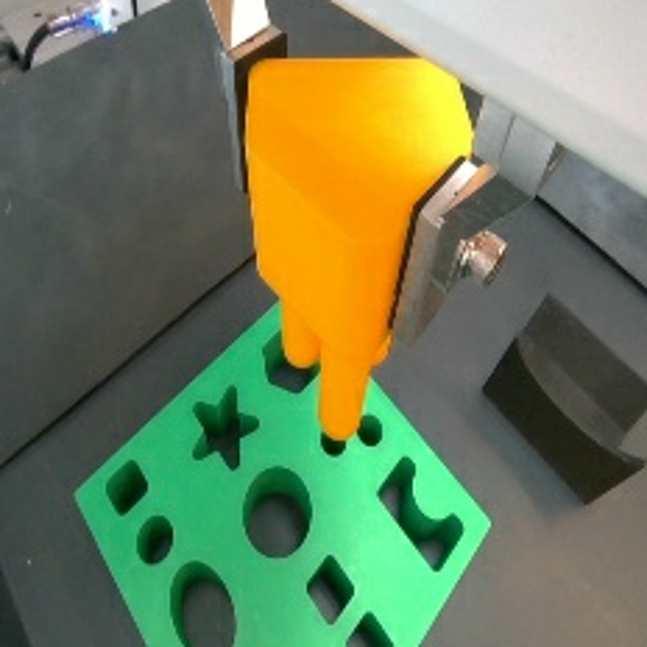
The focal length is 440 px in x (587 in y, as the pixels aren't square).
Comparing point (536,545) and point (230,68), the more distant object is point (536,545).
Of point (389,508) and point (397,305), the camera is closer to point (397,305).
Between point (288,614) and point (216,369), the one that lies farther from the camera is point (216,369).
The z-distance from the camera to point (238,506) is 332 millimetres.
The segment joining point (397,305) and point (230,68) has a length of 77 millimetres.
